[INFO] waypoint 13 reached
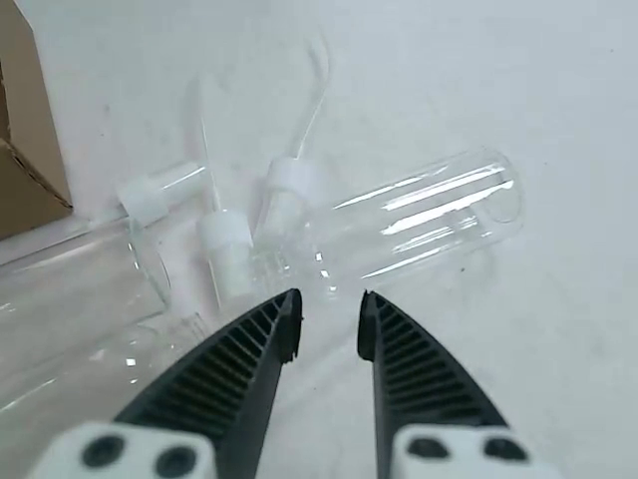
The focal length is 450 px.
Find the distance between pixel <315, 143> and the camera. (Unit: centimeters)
Approx. 24.0 cm.
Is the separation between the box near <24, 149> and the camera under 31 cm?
Yes.
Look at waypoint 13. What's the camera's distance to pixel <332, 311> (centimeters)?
Approx. 20.0 cm.
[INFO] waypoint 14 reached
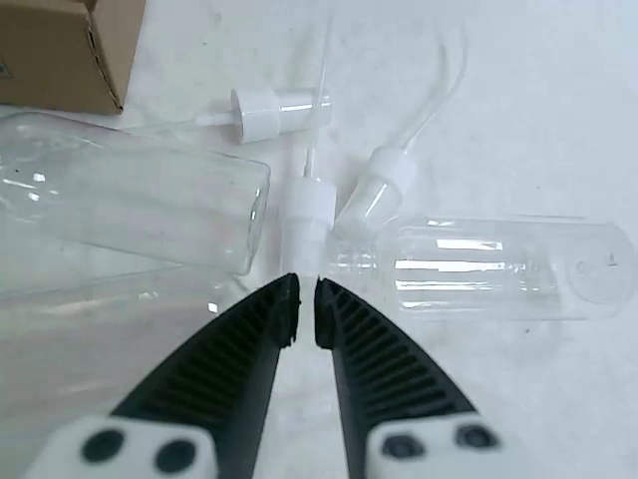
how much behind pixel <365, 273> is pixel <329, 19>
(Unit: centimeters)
Approx. 6.5 cm.
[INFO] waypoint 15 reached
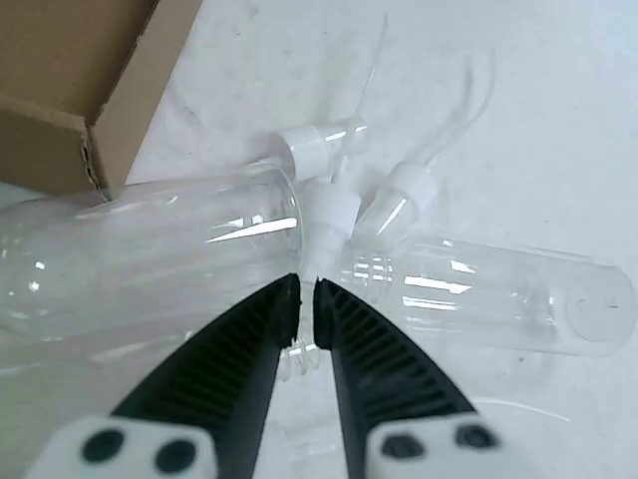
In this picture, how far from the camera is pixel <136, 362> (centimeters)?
Approx. 16.2 cm.
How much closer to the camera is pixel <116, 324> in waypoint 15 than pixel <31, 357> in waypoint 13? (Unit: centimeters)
2.8 cm.
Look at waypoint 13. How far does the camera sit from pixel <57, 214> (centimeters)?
Approx. 21.9 cm.
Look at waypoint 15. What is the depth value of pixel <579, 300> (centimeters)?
Approx. 22.1 cm.
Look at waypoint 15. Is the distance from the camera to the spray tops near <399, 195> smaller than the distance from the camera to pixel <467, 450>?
No.
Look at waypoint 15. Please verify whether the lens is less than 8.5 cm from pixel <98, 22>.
No.
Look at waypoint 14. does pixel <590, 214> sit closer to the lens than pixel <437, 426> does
No.
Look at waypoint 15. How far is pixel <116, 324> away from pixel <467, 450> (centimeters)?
Approx. 13.4 cm.
